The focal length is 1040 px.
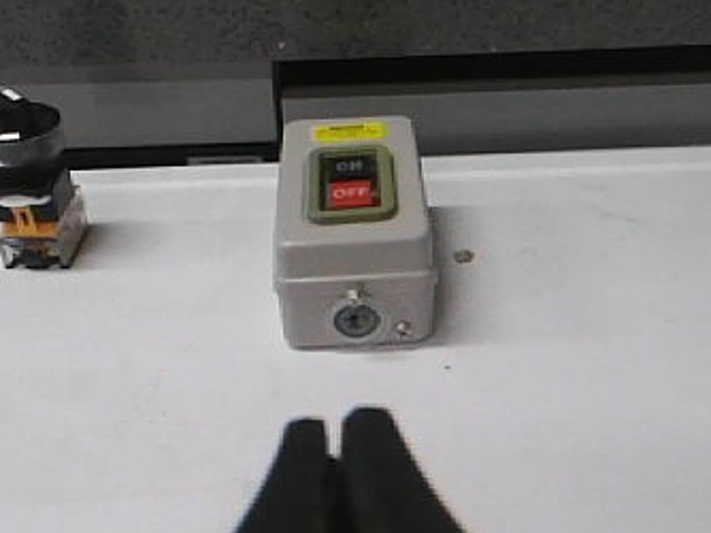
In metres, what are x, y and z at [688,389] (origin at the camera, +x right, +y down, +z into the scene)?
(0.111, 0.041, 0.354)

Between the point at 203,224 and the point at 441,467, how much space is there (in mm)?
181

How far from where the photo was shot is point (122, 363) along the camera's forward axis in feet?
1.263

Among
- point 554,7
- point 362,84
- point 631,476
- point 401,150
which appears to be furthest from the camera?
point 362,84

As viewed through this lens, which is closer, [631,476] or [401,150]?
[631,476]

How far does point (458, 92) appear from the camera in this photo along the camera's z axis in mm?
485

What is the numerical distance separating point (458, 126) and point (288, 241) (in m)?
0.164

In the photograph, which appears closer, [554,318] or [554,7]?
[554,318]

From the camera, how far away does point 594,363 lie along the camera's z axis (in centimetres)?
36.9

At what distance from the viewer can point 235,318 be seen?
1.323ft

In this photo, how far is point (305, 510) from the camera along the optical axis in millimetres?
92

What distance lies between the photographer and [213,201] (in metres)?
0.480

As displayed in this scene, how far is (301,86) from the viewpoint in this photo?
489 millimetres

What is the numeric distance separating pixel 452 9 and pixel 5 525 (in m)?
0.273

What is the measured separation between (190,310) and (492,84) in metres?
0.182

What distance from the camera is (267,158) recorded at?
0.512 metres

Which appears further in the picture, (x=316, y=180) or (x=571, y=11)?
(x=571, y=11)

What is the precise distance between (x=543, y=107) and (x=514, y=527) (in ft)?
0.779

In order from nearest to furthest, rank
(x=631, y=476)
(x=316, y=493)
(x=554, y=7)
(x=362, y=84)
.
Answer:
1. (x=316, y=493)
2. (x=631, y=476)
3. (x=554, y=7)
4. (x=362, y=84)

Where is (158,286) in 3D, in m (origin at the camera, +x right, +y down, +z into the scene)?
(-0.080, 0.008, 0.424)

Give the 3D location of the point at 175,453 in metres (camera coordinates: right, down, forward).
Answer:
(-0.059, 0.061, 0.345)

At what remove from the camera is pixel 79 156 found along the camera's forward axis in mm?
512

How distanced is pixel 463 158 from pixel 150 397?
0.203 meters
